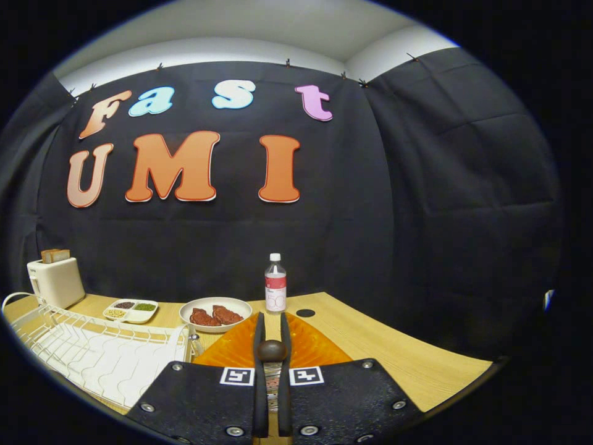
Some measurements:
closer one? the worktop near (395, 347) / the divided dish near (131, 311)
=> the worktop
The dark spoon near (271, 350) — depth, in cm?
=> That's 7.9 centimeters.
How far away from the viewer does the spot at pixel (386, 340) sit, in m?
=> The camera is 0.324 meters from the spot at pixel (386, 340).
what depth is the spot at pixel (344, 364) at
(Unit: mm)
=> Approximately 64 millimeters.
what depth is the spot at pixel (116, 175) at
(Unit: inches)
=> I'd say 19.8 inches.
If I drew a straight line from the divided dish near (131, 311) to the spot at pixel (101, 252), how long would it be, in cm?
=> Roughly 33.7 centimeters in a straight line.
